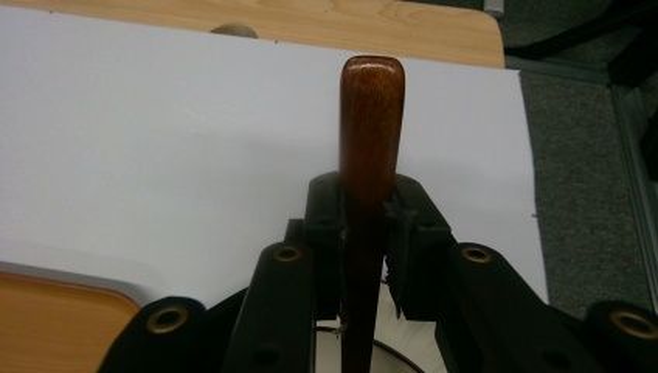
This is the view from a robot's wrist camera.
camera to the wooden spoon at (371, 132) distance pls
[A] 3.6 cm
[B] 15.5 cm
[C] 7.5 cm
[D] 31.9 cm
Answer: C
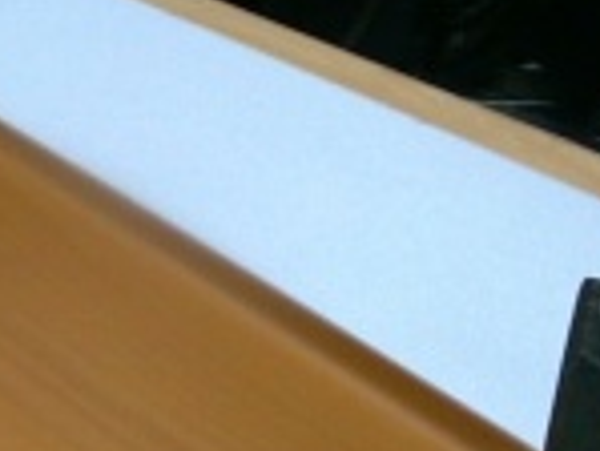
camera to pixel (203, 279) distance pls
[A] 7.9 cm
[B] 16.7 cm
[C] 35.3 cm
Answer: C
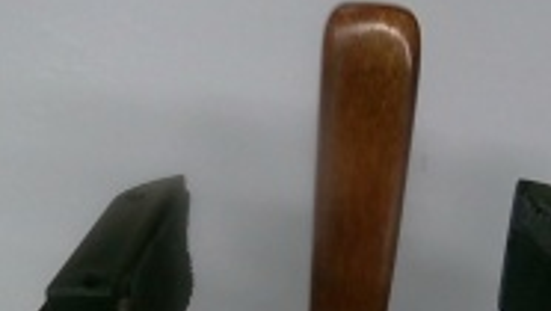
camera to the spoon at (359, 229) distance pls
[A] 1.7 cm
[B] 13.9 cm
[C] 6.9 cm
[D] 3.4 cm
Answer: C
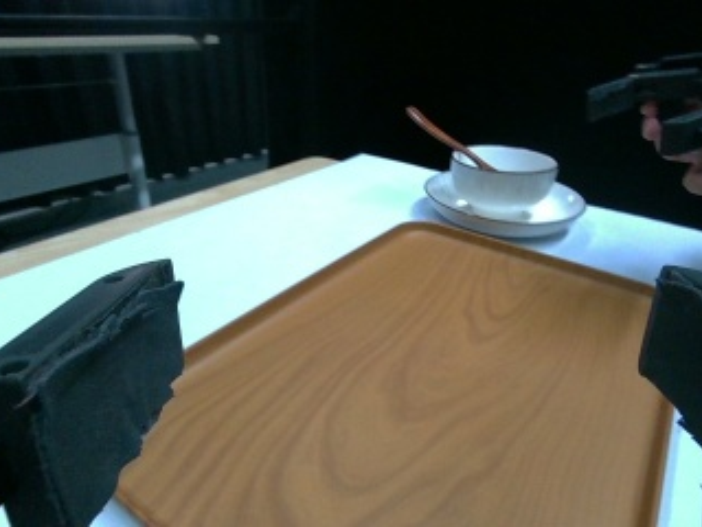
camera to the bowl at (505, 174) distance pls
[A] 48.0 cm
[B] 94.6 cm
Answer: A
